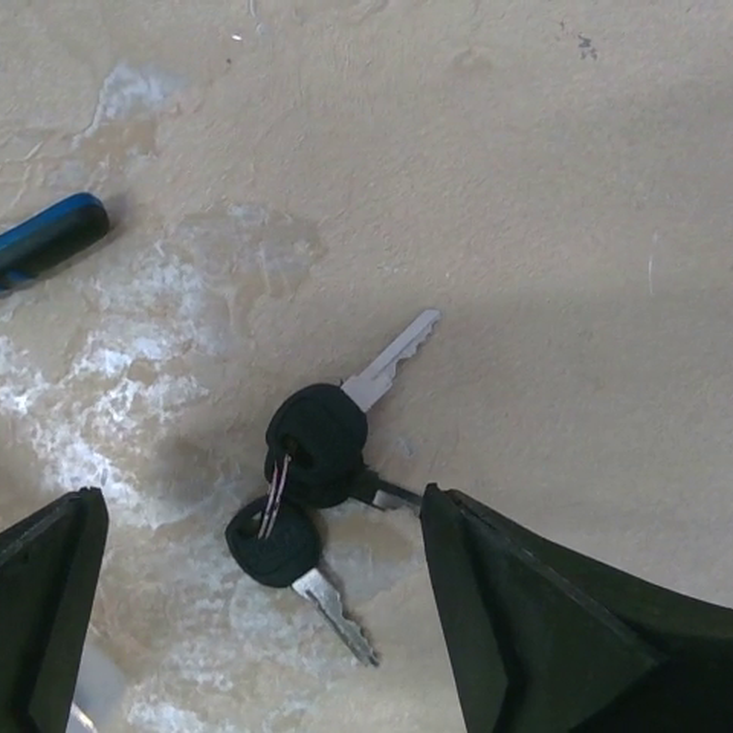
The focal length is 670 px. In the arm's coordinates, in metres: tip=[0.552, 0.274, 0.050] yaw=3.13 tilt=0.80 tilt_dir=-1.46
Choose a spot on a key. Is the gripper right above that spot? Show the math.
Key: pixel (277, 561)
Spot straight below the gripper: (273, 480)
Gap right in the image ≈ 0.000 m
Gap up in the image ≈ -0.021 m
Image right, in the arm's axes = (cos(yaw), sin(yaw)) = (cos(3.13), sin(3.13)) = (-1.000, 0.012)
Image up, in the arm's axes = (-sin(yaw), cos(yaw)) = (-0.012, -1.000)
Move = gap right · image right + gap up · image up = 0.000 · (-1.000, 0.012) + (-0.021) · (-0.012, -1.000) = (0.000, 0.021) m
New position = tip + move = (0.552, 0.274) + (0.000, 0.021) = (0.552, 0.295) m
Length of the move = √(0.000² + 0.021²) = 0.021 m
Lined up (within 0.02 m)? 0.021 ≥ 0.02, so no
